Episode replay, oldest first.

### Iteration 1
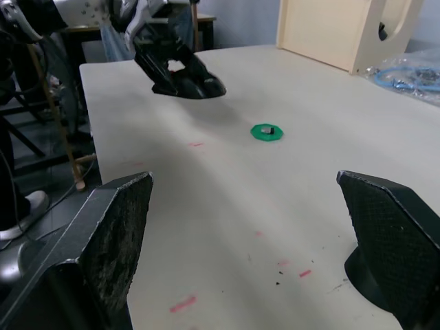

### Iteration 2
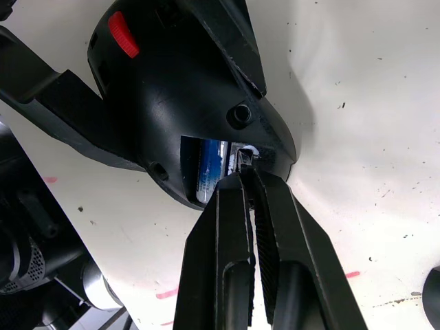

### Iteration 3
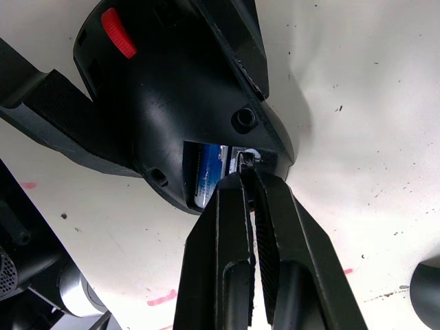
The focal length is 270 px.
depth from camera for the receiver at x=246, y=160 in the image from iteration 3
10.4 cm
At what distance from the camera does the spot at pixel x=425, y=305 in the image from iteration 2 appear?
12.5 cm
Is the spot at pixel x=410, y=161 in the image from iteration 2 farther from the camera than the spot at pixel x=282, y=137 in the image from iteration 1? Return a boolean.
False
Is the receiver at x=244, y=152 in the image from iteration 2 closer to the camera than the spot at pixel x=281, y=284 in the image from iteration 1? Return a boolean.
True
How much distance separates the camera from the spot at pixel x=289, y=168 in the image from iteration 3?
12.3 cm
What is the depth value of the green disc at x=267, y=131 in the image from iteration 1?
38.4 cm
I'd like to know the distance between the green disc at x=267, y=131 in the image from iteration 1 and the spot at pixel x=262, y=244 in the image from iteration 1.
18.9 cm
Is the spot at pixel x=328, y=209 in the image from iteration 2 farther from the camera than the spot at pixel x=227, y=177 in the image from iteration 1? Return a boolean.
False
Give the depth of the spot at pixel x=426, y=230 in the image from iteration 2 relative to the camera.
11.9 cm
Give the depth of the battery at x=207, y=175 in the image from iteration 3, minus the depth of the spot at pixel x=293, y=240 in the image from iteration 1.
-13.0 cm
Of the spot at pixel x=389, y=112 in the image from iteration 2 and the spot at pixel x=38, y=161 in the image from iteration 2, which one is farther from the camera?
The spot at pixel x=38, y=161 in the image from iteration 2
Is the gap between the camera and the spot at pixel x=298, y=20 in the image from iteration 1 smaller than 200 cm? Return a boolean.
True
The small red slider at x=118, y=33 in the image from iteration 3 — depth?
9.4 cm
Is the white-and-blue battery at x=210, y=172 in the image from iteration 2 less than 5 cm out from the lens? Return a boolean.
False
